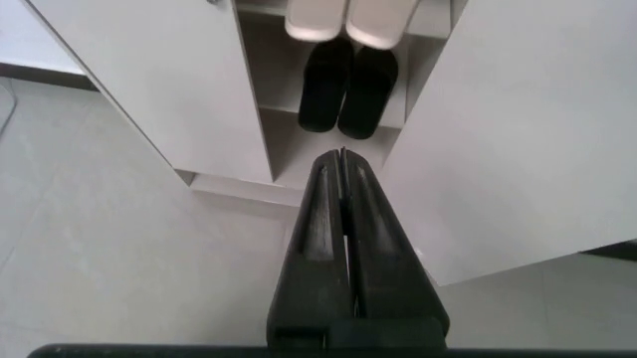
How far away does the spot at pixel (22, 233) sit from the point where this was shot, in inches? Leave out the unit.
34.1
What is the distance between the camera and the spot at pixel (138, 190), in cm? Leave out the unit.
90.9
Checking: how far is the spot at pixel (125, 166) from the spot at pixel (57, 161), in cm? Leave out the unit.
21.4
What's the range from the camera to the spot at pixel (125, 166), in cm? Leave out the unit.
94.0
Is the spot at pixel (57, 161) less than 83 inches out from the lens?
Yes
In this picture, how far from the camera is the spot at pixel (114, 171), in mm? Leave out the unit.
935
